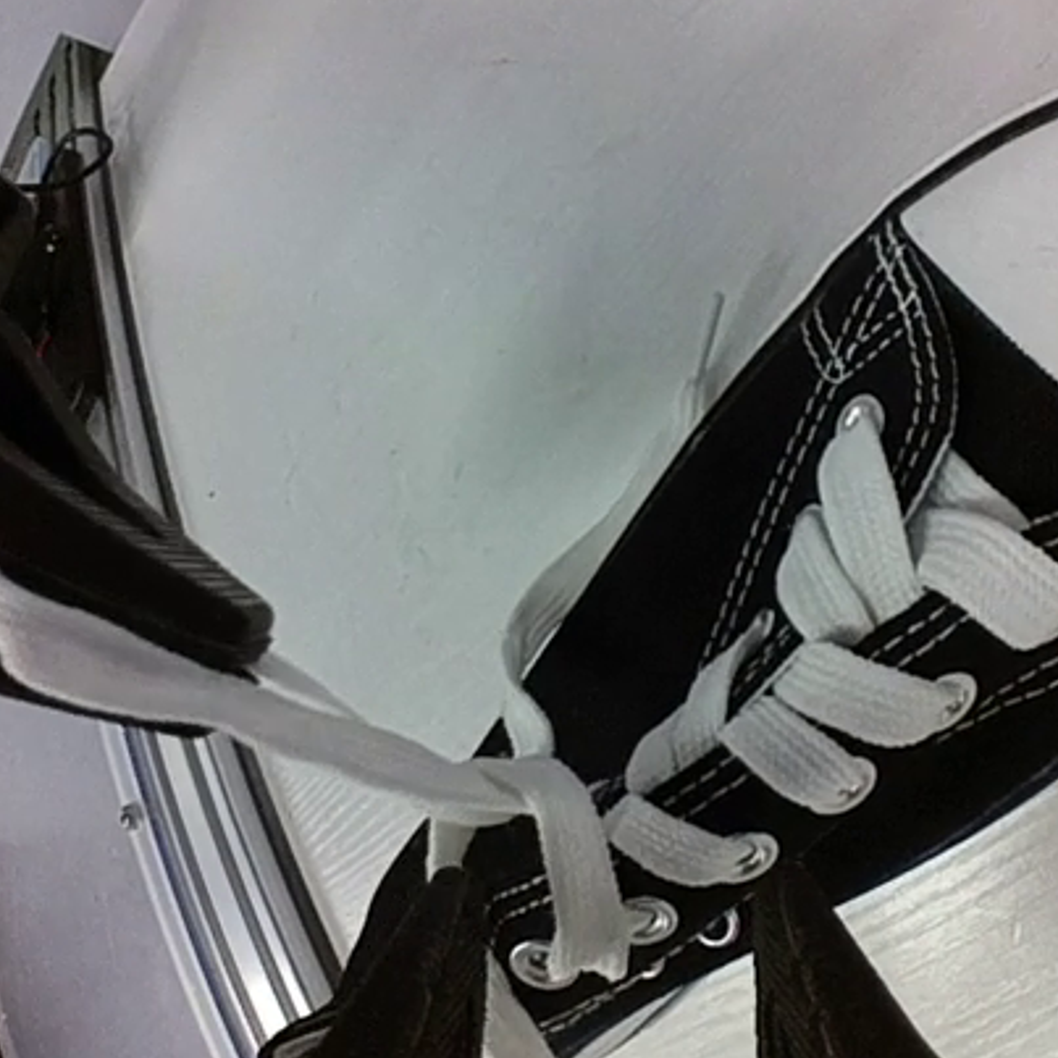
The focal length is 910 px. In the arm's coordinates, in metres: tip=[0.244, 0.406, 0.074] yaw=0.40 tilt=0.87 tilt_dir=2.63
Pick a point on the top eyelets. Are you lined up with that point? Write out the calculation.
Top eyelets: at (655, 928)
Spot straight below the gripper: (705, 869)
Gap right in the image ≈ -0.010 m
Gap up in the image ≈ -0.011 m
Image right, in the arm's axes = (cos(yaw), sin(yaw)) = (cos(0.40), sin(0.40)) = (0.921, 0.389)
Image up, in the arm's axes = (-sin(yaw), cos(yaw)) = (-0.389, 0.921)
Move = gap right * image right + gap up * image up = -0.010 * (0.921, 0.389) + (-0.011) * (-0.389, 0.921) = (-0.005, -0.014) m
Goal = tip + move = (0.244, 0.406) + (-0.005, -0.014) = (0.239, 0.392) m
Length of the move = sqrt((-0.005)^2 + (-0.014)^2) = 0.015 m
Lined up (within 0.02 m)? 0.015 < 0.02, so yes
